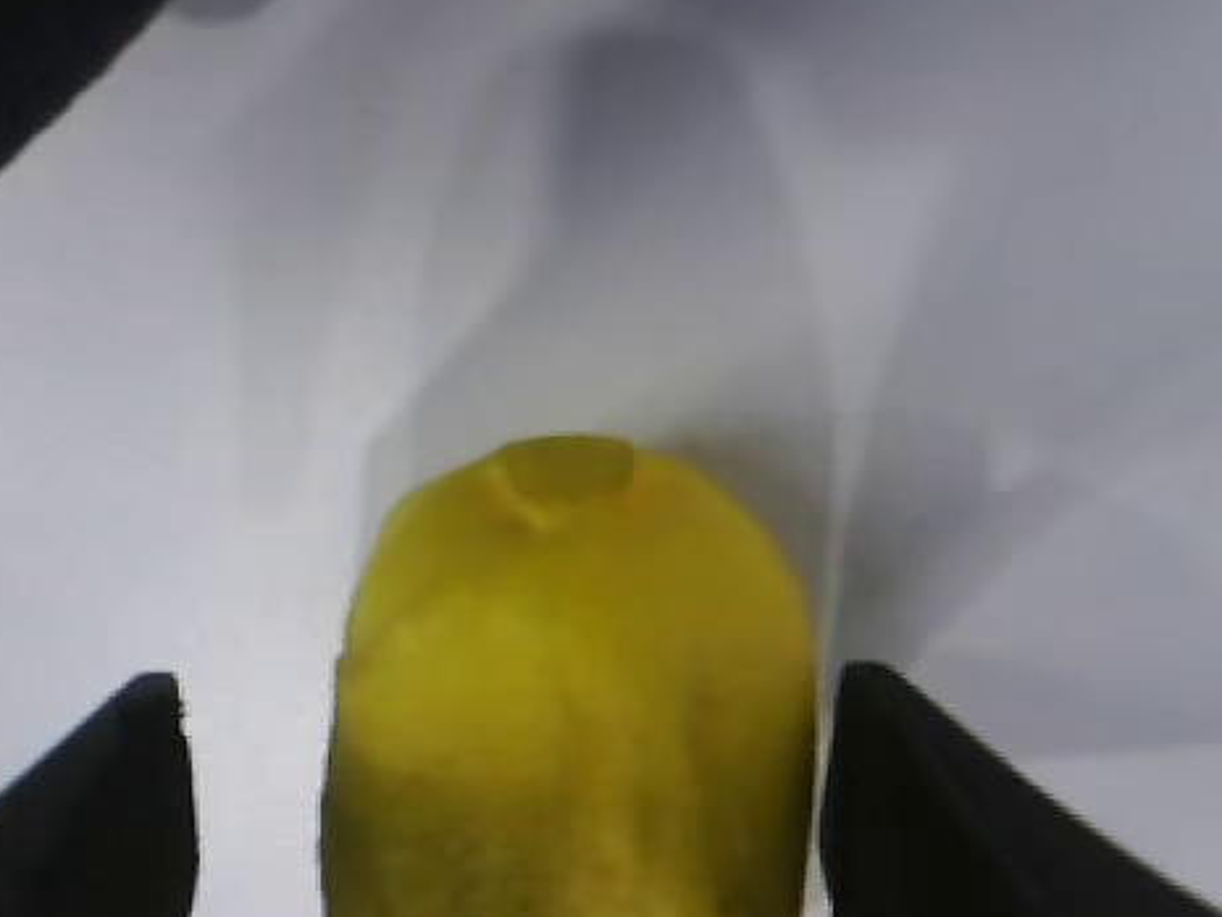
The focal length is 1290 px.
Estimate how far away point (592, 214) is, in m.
0.127
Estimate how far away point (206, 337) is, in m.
0.142
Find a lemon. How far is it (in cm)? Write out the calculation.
Pixel: (571, 794)
Opposite edges: (324, 800), (810, 800)
Size in the image = 810 - 324 = 486 px
Real size ~ 3.9 cm
Depth = focal length * real size / size in the image = 1290 * 3.9 / 486 = 10.4 cm
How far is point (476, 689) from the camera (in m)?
0.096
